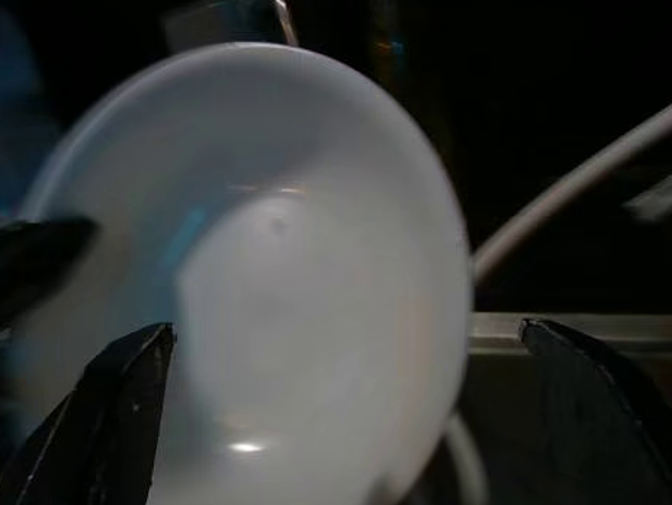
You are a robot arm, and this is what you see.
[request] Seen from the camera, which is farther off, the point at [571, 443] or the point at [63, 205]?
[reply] point at [63, 205]
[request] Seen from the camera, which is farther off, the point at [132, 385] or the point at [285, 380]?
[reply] point at [285, 380]
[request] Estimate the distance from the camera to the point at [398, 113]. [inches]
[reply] 6.2
